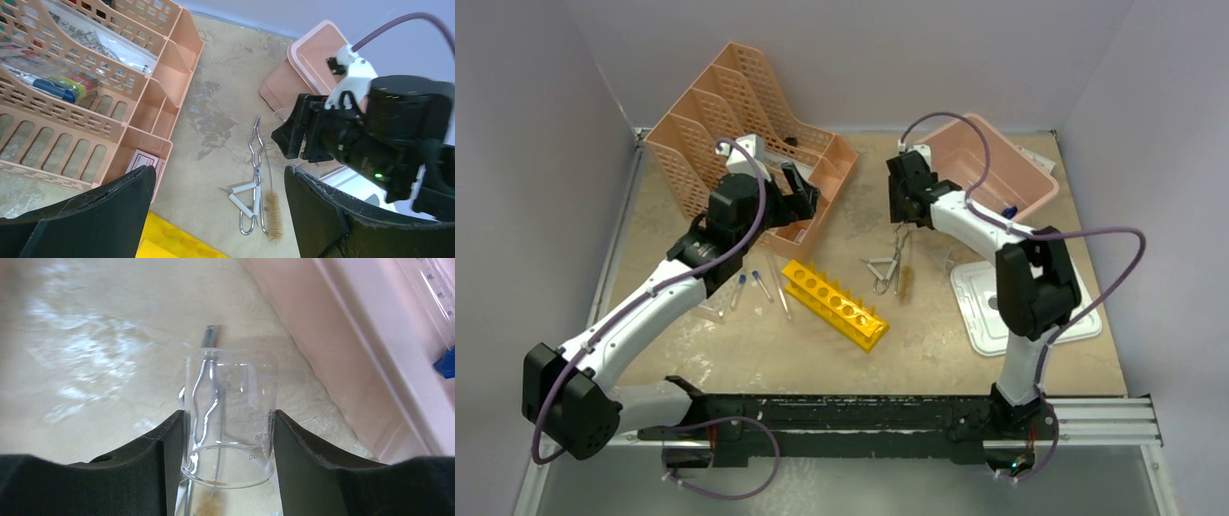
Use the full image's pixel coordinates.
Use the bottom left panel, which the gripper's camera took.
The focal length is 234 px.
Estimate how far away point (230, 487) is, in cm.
23.8
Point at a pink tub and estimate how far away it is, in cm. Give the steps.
Pixel: (343, 338)
Edges: (317, 376), (422, 307)
Apparent span = √((422 - 317)² + (376 - 307)²) = 126 px
Real span ≈ 12.3 cm
Distance from the camera = focal length × real span / apparent span = 234 × 12.3 / 126 = 22.8 cm
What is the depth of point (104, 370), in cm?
20.4
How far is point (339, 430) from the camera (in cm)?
24.5
